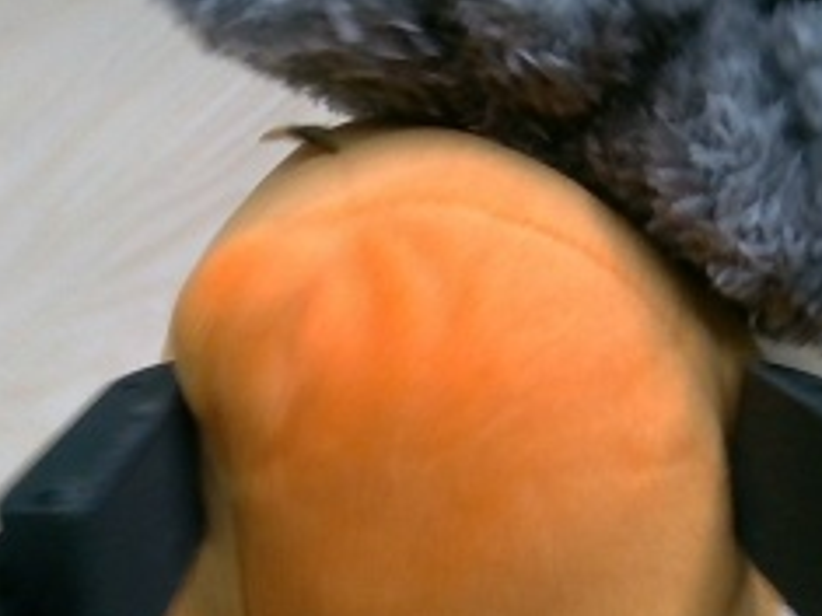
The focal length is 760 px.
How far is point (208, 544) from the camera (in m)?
0.09
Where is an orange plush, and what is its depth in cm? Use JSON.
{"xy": [477, 607], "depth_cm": 8.2}
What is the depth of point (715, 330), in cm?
9.8
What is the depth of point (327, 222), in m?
0.09
